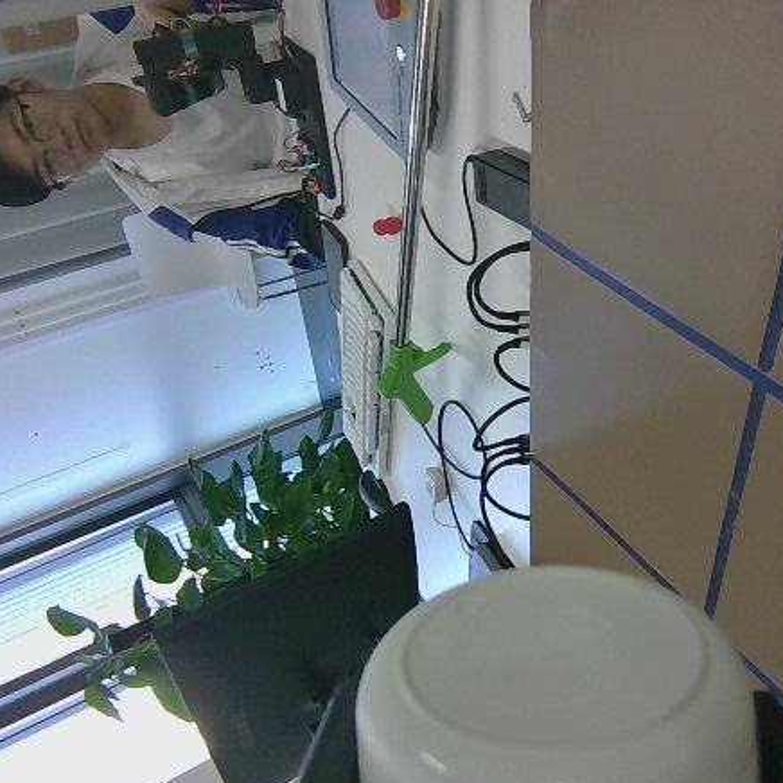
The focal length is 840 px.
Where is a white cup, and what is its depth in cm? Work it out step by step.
Pixel: (555, 713)
Endpoints: (358, 713), (753, 713)
Size in the image = 753 − 358 = 395 px
Physical size ≈ 5.9 cm
Depth = focal length × physical size / size in the image = 840 × 5.9 / 395 = 12.5 cm
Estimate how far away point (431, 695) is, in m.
0.12
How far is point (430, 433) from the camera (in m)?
1.23
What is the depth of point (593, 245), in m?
0.59
